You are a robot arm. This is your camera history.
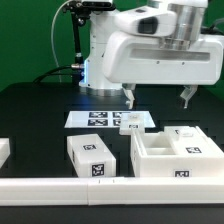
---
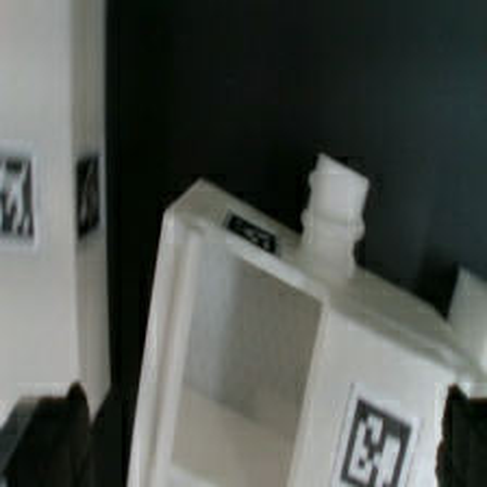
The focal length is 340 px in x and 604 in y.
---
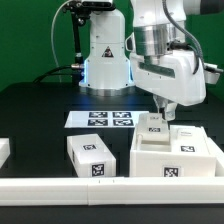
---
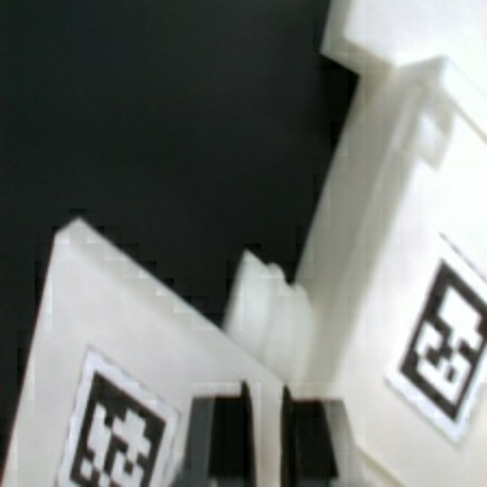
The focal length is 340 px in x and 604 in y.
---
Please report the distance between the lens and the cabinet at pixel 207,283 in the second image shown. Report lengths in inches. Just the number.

7.0

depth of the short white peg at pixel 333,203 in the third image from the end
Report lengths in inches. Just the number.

5.2

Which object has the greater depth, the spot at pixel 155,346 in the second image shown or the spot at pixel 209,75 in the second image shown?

spot at pixel 209,75 in the second image shown

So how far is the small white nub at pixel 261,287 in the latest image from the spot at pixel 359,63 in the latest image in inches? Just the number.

2.3

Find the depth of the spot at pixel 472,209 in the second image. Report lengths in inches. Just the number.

6.5

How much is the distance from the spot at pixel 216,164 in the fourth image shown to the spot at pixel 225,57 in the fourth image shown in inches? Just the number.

0.9

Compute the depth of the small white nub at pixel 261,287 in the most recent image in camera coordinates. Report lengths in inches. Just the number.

4.1

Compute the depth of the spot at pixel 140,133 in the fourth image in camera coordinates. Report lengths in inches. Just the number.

5.3

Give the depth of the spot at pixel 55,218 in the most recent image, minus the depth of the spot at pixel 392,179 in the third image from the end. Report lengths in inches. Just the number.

-1.1

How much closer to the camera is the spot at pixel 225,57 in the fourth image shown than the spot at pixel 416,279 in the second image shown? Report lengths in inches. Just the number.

1.5

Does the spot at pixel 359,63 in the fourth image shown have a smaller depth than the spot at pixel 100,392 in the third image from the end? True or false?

True

